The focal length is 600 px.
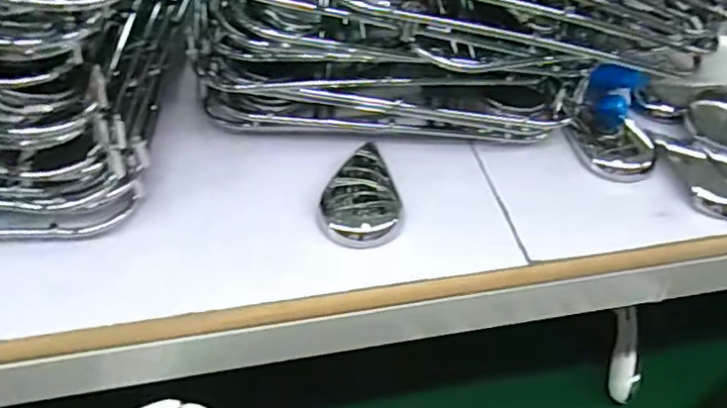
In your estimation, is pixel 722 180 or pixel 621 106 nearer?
pixel 722 180

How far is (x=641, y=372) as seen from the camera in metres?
0.780

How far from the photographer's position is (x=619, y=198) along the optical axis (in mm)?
382

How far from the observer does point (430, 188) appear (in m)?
0.377

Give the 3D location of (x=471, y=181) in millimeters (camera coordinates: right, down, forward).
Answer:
(69, -14, 382)

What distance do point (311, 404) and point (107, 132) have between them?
0.612 metres

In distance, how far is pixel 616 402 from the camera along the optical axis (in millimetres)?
782

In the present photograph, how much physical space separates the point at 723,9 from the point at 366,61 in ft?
0.691

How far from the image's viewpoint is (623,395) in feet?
2.534

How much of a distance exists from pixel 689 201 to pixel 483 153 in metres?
0.129

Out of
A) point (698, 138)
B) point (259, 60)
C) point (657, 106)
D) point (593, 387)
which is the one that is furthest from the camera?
point (593, 387)

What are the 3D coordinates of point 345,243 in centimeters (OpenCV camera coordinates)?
(-1.1, 2.3, 35.1)

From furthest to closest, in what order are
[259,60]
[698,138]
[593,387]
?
1. [593,387]
2. [698,138]
3. [259,60]

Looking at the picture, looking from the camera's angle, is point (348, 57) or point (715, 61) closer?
point (348, 57)

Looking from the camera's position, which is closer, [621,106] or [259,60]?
[259,60]

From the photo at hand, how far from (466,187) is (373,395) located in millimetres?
558

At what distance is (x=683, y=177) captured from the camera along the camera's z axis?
383 millimetres

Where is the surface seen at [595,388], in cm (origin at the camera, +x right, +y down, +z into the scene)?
(31.0, 24.6, 80.6)

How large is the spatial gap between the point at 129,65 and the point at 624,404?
2.348 ft

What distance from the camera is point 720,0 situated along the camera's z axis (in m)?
0.350

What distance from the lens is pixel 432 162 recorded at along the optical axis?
39.3cm

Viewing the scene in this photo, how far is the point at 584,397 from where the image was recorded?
80.5cm
